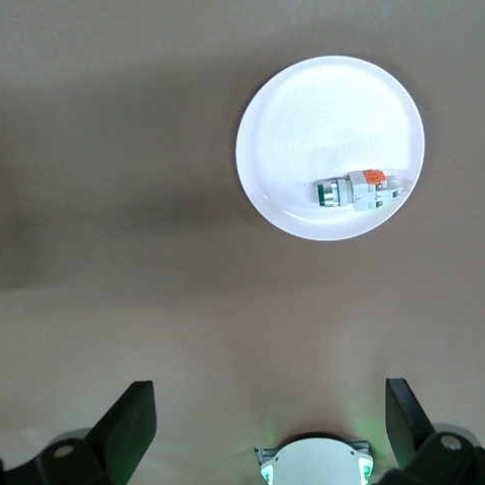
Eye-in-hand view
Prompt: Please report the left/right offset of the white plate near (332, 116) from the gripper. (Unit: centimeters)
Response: Compared with the fingertips, the white plate near (332, 116) sits off to the side by 4.8 centimeters to the right.

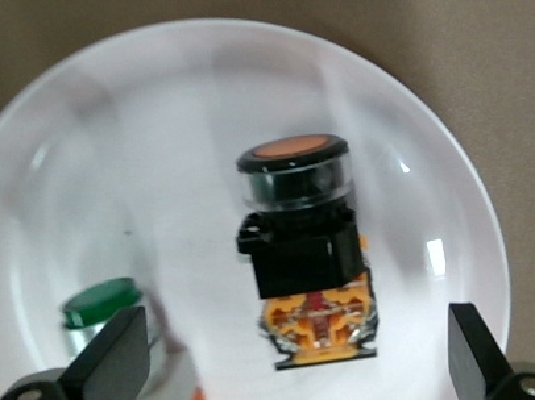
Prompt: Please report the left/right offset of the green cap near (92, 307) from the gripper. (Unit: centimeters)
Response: Compared with the fingertips, the green cap near (92, 307) sits off to the side by 6.3 centimeters to the left.

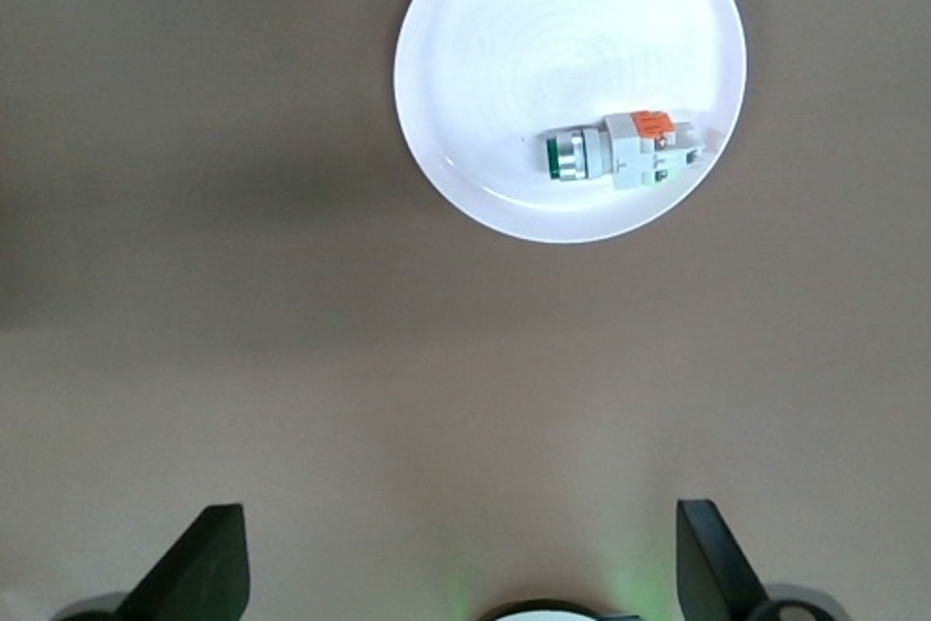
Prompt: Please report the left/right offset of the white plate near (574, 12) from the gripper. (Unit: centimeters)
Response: Compared with the fingertips, the white plate near (574, 12) sits off to the side by 4.6 centimeters to the right.

